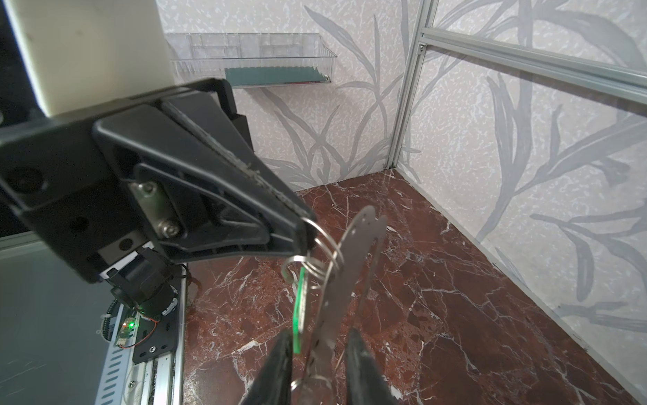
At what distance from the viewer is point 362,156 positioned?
2.869 ft

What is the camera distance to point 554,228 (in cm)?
49.8

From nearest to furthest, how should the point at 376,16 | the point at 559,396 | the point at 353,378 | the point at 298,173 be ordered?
the point at 353,378 < the point at 559,396 < the point at 376,16 < the point at 298,173

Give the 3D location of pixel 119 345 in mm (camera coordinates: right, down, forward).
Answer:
(-380, 248, 419)

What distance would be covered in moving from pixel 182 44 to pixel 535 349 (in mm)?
916

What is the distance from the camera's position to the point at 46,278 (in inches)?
20.37

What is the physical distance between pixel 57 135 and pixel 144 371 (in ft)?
1.638

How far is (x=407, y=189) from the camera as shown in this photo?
2.607ft

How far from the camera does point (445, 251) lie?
613mm

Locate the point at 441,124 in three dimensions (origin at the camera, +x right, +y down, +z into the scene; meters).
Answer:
(0.344, -0.214, 0.696)

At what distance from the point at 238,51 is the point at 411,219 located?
2.007ft

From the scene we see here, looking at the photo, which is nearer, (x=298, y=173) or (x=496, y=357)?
(x=496, y=357)

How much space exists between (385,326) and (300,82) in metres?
0.521

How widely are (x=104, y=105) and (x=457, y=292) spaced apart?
0.626 m

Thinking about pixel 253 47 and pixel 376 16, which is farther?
pixel 376 16

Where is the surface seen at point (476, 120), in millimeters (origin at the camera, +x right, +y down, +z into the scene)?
(382, -193, 600)

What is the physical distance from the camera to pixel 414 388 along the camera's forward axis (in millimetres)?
401

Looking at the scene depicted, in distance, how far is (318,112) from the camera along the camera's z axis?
716mm

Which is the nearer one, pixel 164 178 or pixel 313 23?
pixel 164 178

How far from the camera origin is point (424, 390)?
1.307 ft

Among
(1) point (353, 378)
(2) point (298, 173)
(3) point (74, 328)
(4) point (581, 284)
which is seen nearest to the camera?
(1) point (353, 378)

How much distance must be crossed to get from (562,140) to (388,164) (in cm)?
51.2

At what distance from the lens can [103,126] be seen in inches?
3.04
